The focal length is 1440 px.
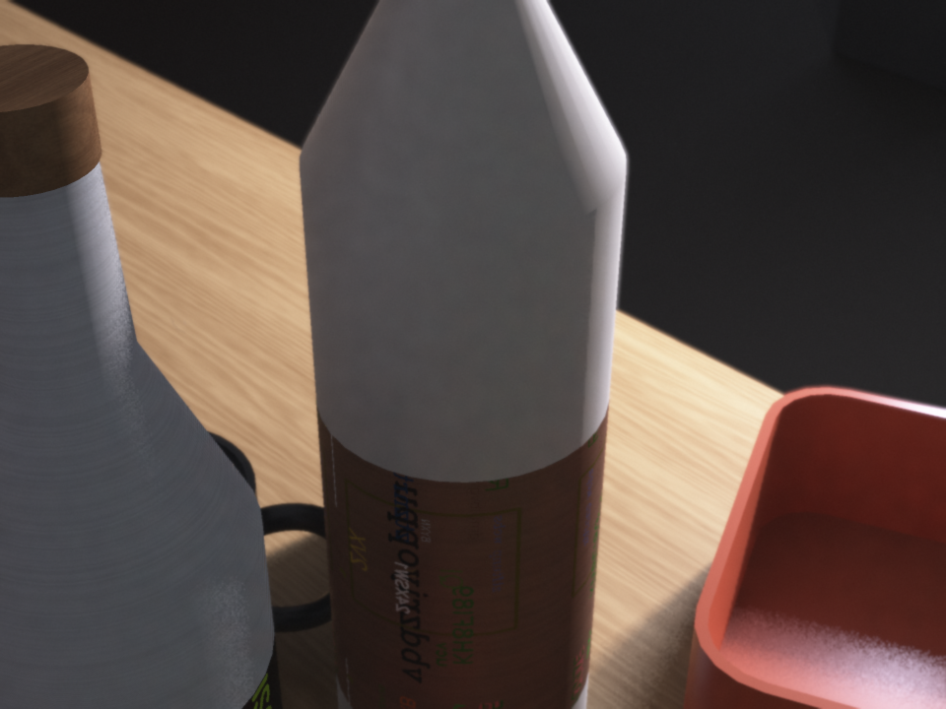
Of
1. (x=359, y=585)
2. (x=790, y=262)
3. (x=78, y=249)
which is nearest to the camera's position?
(x=78, y=249)

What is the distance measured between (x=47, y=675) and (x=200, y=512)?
0.151ft

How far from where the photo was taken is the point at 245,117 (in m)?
2.58

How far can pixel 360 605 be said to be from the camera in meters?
0.44

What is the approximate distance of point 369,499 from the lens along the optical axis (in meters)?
0.41

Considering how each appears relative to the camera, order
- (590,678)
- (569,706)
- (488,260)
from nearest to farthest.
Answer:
1. (488,260)
2. (569,706)
3. (590,678)

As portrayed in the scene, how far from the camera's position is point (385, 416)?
390 mm

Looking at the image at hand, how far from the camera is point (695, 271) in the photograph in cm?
216.1

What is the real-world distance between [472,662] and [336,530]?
0.06m

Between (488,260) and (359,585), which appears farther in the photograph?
(359,585)

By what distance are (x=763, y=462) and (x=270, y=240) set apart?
13.79 inches

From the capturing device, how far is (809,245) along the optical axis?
2.22m

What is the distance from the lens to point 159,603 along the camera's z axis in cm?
30.5

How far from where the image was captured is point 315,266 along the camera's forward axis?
1.262 ft

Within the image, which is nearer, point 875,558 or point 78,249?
point 78,249

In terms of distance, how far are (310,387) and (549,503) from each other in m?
0.30

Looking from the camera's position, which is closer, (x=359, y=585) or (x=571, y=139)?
(x=571, y=139)

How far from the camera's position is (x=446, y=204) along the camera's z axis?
351 mm

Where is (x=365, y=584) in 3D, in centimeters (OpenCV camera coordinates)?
(-3.3, 6.9, 43.5)

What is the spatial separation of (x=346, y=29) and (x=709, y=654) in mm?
2576

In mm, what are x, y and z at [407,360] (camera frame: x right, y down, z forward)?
(-17, 2, 376)

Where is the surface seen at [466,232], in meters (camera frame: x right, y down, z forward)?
(-0.002, -0.030, 0.352)

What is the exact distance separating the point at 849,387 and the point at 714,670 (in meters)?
1.52
